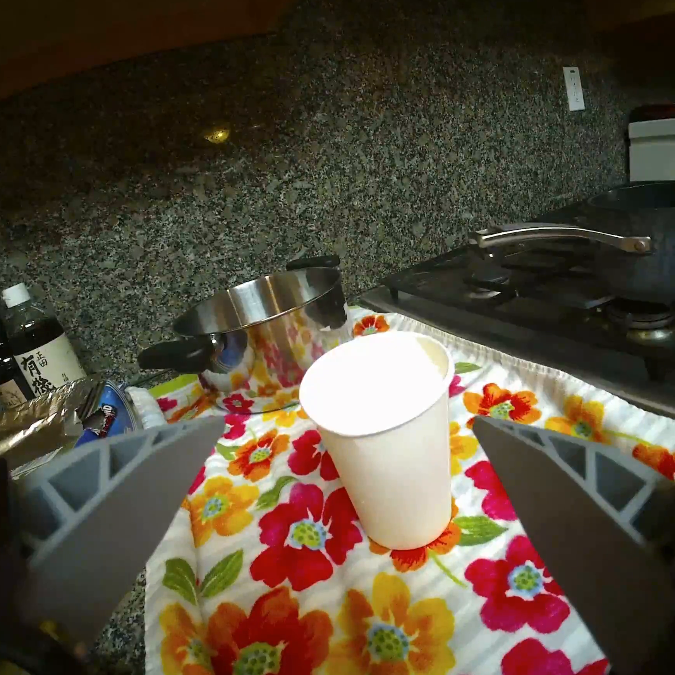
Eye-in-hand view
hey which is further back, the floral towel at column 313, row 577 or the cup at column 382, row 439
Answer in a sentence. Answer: Of the floral towel at column 313, row 577 and the cup at column 382, row 439, the more distant from the viewpoint is the floral towel.
